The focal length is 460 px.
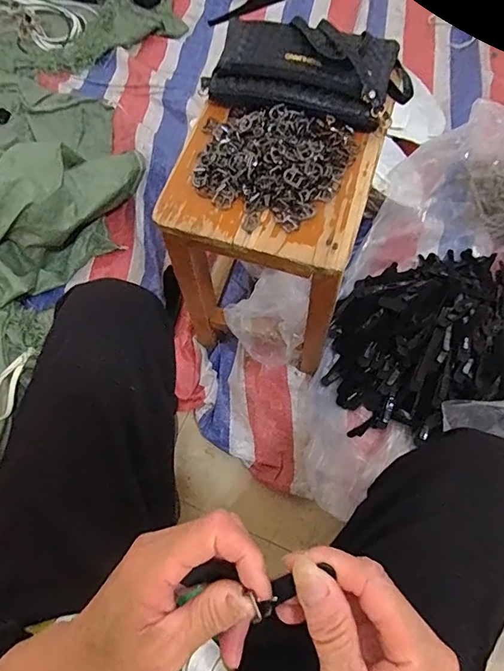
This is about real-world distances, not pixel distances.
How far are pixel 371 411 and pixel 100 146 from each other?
822 millimetres

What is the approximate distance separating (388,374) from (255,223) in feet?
1.305

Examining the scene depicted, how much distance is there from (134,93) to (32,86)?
24.7 cm

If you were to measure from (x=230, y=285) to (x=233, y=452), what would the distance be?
1.106 ft

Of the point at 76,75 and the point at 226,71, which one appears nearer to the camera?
the point at 226,71

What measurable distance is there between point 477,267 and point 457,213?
0.373 feet

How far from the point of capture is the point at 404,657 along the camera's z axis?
201 mm

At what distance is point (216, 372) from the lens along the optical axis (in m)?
0.795

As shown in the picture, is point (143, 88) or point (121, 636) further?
point (143, 88)

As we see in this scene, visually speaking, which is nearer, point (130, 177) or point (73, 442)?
point (73, 442)

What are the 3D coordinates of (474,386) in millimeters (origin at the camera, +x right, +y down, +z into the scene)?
(357, 81, 732)

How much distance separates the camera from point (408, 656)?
0.659 ft

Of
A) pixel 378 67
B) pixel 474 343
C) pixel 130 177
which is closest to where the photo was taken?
pixel 378 67

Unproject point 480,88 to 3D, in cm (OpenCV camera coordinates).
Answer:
(52.5, -56.8, 104.8)

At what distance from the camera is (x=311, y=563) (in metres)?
0.224

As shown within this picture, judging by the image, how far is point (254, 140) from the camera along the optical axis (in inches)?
20.69

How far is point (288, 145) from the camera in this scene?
20.44 inches

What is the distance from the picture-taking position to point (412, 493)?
36.1 cm

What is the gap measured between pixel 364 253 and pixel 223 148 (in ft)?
1.380

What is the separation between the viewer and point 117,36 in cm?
114.8

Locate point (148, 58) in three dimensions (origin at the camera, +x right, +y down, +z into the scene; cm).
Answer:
(-26.3, -70.2, 115.5)

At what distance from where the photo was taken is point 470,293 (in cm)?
79.9

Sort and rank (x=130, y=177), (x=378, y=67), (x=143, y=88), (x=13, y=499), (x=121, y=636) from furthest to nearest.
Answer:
(x=143, y=88), (x=130, y=177), (x=378, y=67), (x=13, y=499), (x=121, y=636)
